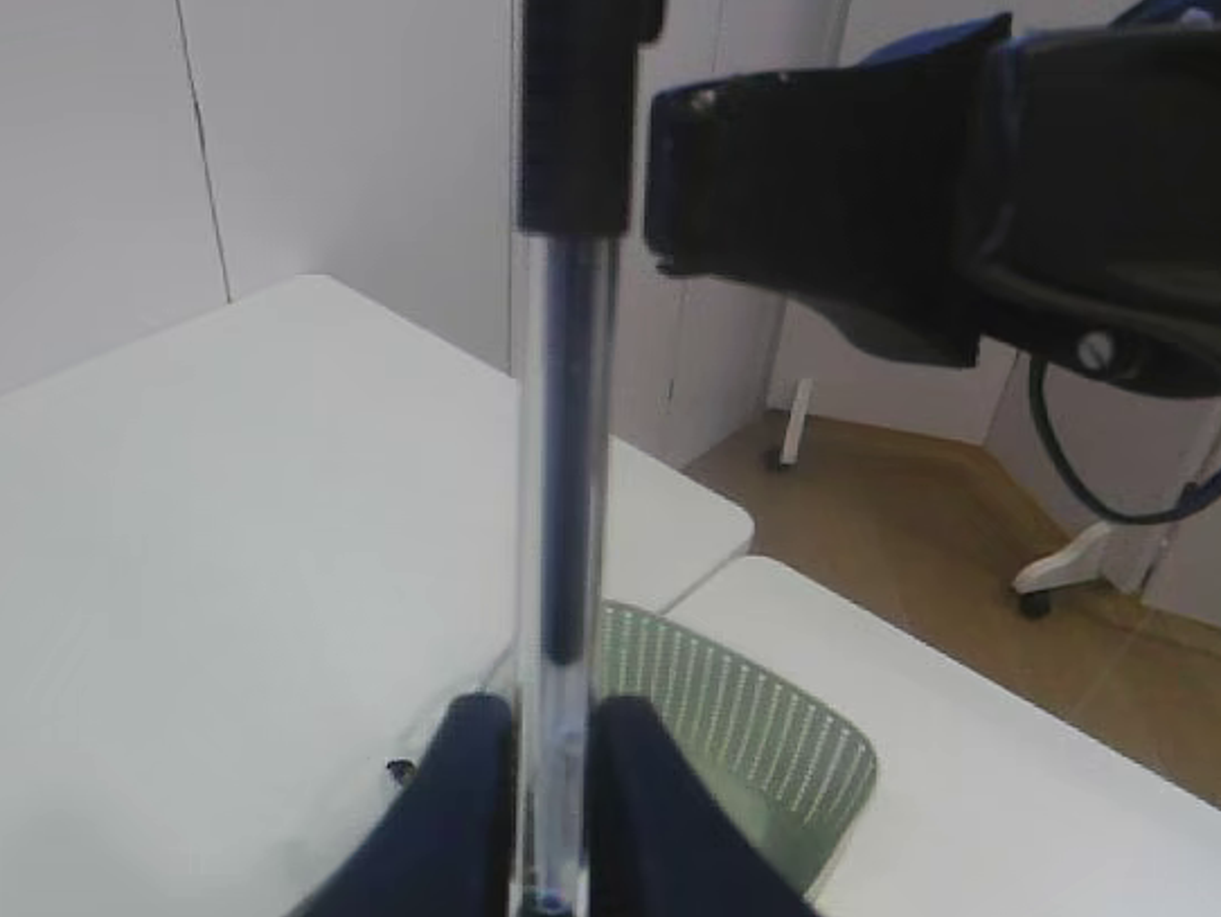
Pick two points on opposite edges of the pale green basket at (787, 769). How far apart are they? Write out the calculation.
Actual size ≈ 18.1 cm
Edge pixels: (624, 604), (845, 829)
Size in pixels = √((845 − 624)² + (829 − 604)²) = 315 px
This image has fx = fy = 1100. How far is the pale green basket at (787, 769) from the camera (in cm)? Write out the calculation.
Depth = focal length × actual size / size in pixels = 1100 × 18.1 / 315 = 63.2 cm
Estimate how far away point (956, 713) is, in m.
0.744
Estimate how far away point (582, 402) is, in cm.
10.0
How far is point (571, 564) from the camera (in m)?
0.105
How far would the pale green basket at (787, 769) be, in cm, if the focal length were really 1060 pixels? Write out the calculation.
Depth = focal length × actual size / size in pixels = 1060 × 18.1 / 315 = 60.9 cm
